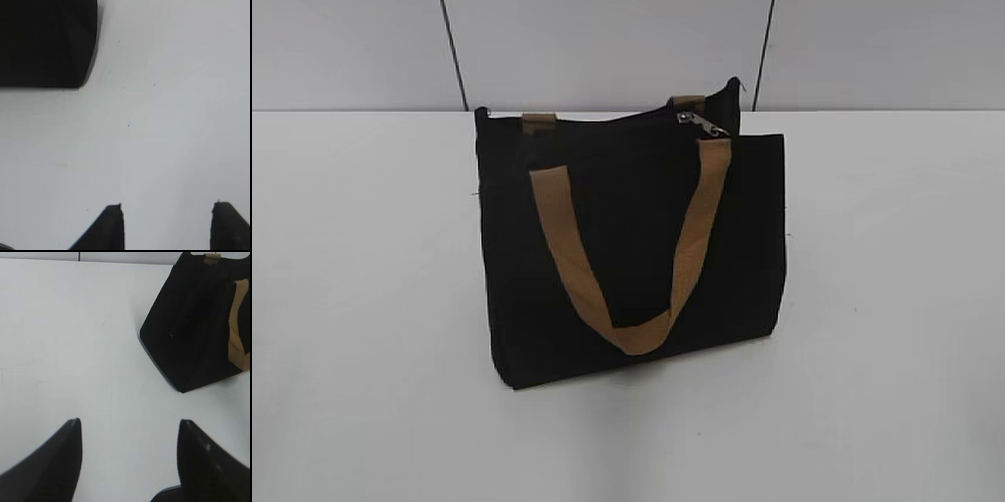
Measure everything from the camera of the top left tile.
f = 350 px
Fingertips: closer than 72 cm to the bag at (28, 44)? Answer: yep
